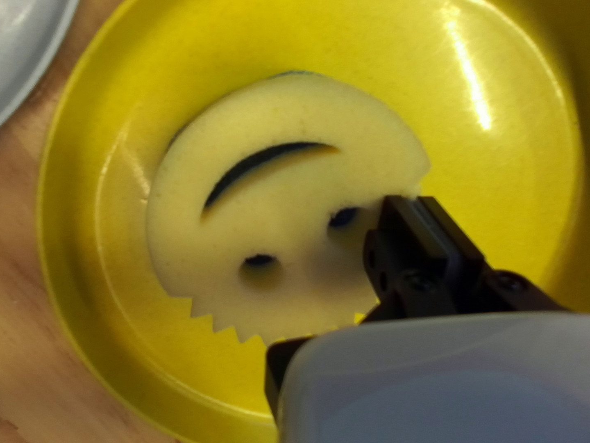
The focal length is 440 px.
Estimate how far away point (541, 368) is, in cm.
6.9
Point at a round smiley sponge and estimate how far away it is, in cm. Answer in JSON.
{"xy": [283, 192], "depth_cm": 14.7}
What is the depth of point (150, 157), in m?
0.18
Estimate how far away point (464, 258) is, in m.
0.12
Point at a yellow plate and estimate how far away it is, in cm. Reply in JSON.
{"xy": [495, 50], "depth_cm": 17.1}
